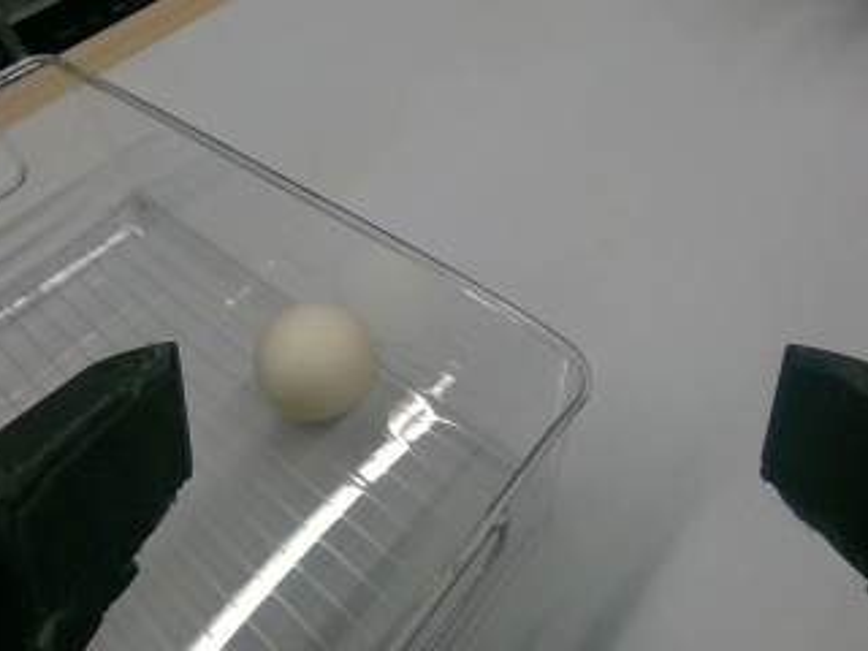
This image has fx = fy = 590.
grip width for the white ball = 0.039 metres.
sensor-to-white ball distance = 0.193 metres.
